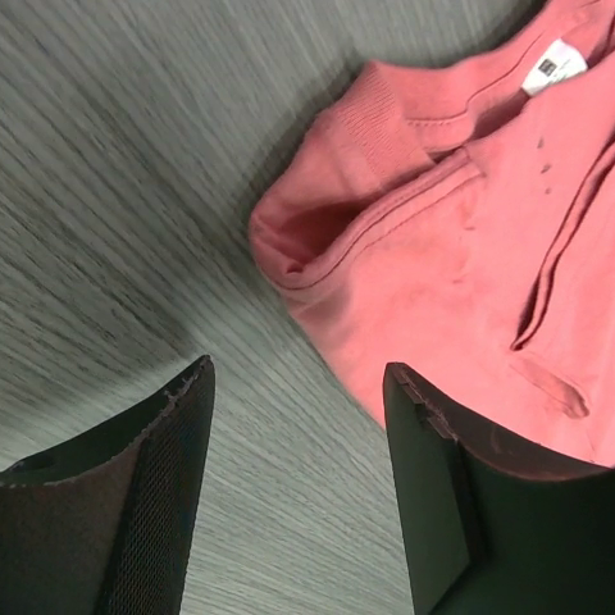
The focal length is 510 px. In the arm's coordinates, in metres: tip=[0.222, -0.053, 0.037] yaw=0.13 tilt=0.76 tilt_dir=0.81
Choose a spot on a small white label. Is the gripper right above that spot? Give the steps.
Small white label: pixel (561, 63)
Spot straight below the gripper: (256, 338)
Offset right in the picture ~ 0.139 m
Offset up in the picture ~ 0.086 m
Picture right, in the arm's axes = (cos(yaw), sin(yaw)) = (cos(0.13), sin(0.13)) = (0.992, 0.130)
Picture up, in the arm's axes = (-sin(yaw), cos(yaw)) = (-0.130, 0.992)
Move = offset right * picture right + offset up * picture up = 0.139 * (0.992, 0.130) + 0.086 * (-0.130, 0.992) = (0.127, 0.103) m
Goal = tip + move = (0.222, -0.053) + (0.127, 0.103) = (0.349, 0.050) m
Distance to move = sqrt(0.127**2 + 0.103**2) = 0.164 m
Lined up (within 0.02 m)? 0.164 >= 0.02, so no
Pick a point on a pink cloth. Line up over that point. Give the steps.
Pink cloth: pixel (499, 240)
Spot straight below the gripper: (256, 338)
Offset right in the picture ~ 0.117 m
Offset up in the picture ~ 0.016 m
Picture right, in the arm's axes = (cos(yaw), sin(yaw)) = (cos(0.13), sin(0.13)) = (0.992, 0.130)
Picture up, in the arm's axes = (-sin(yaw), cos(yaw)) = (-0.130, 0.992)
Move = offset right * picture right + offset up * picture up = 0.117 * (0.992, 0.130) + 0.016 * (-0.130, 0.992) = (0.114, 0.031) m
Goal = tip + move = (0.222, -0.053) + (0.114, 0.031) = (0.336, -0.022) m
Distance to move = sqrt(0.114**2 + 0.031**2) = 0.118 m
Lined up to begin with (within 0.02 m)? 0.118 >= 0.02, so no
